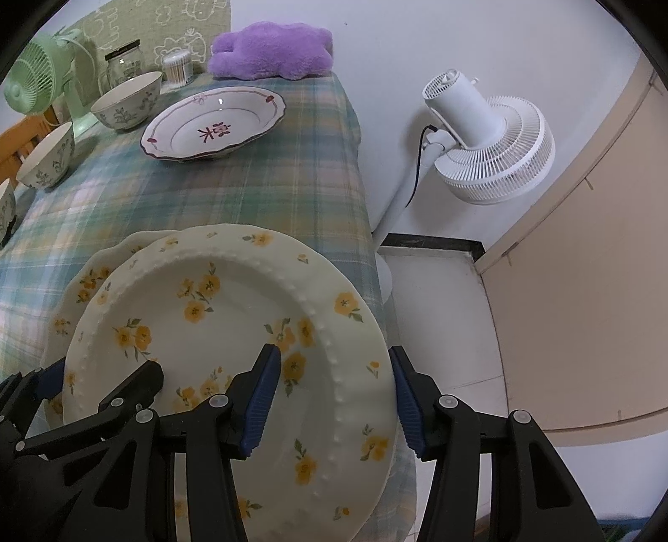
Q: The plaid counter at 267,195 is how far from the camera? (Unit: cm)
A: 22.7 cm
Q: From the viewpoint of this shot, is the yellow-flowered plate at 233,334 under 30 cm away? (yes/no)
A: Yes
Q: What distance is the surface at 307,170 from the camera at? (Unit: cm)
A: 25.0 cm
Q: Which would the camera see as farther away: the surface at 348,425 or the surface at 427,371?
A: The surface at 427,371
